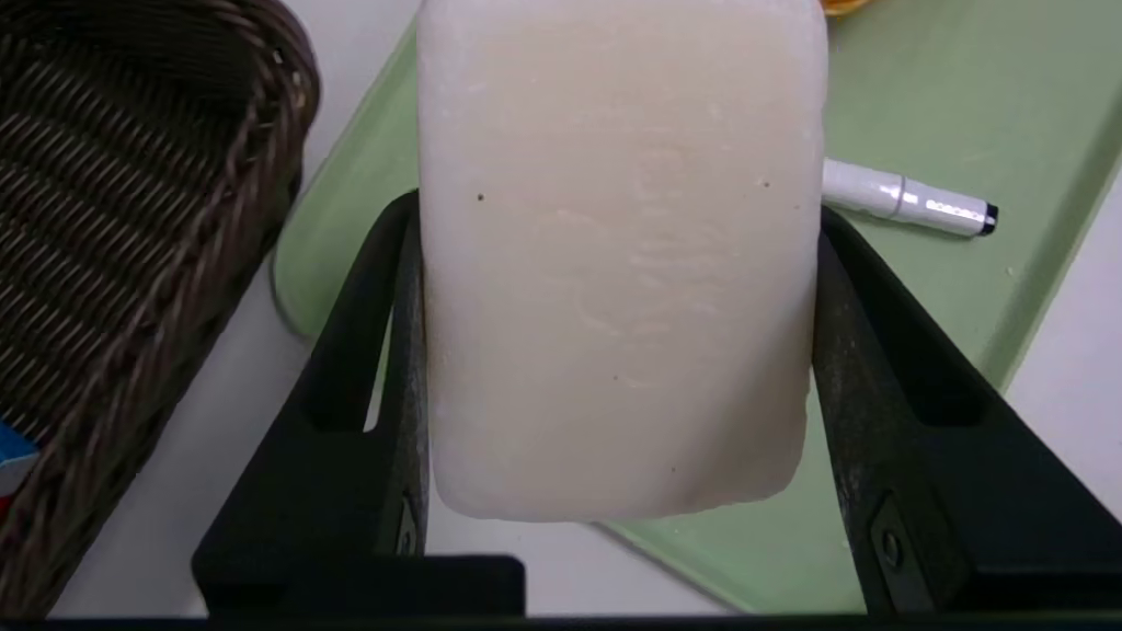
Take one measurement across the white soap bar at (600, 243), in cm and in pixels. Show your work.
Actual size ≈ 6.2 cm
Opposite edges: (424, 246), (816, 241)
Size in pixels = √((816 − 424)² + (246 − 241)²) = 392 px
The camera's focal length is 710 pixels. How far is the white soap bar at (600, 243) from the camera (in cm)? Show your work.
Distance = focal length × actual size / size in pixels = 710 × 6.2 / 392 = 11.2 cm
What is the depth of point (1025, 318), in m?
0.265
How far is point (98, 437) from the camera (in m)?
0.189
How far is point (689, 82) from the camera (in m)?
0.107
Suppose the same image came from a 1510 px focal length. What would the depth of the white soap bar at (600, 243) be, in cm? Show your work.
Distance = focal length × actual size / size in pixels = 1510 × 6.2 / 392 = 23.9 cm
